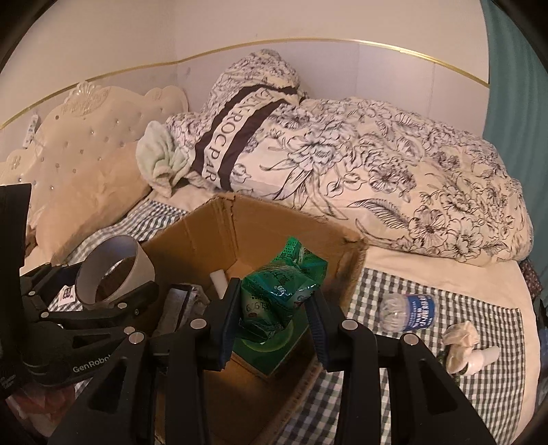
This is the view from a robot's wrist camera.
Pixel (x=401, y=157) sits 0.407 metres from the camera.
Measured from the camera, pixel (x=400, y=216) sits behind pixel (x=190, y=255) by 0.071 metres.
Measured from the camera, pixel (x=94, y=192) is 0.456 metres away.
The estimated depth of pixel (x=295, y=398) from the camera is 0.105 metres.
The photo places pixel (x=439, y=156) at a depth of 0.454 metres.
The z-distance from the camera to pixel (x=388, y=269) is 0.373 metres.
